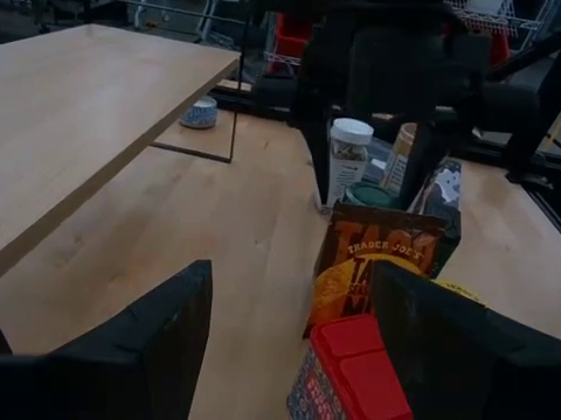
Suppose two grippers wait at opposite side edges of the image. Which one, right or left, has the shorter reach to the brown packet at [371, 233]?
Right

Which of the brown packet at [371, 233] or the white lid at [351, 130] could a straight wire from the camera reach using the shorter length?
The brown packet

Should the camera swing right or left to bring the brown packet at [371, 233] toward the centre of the view?
Right

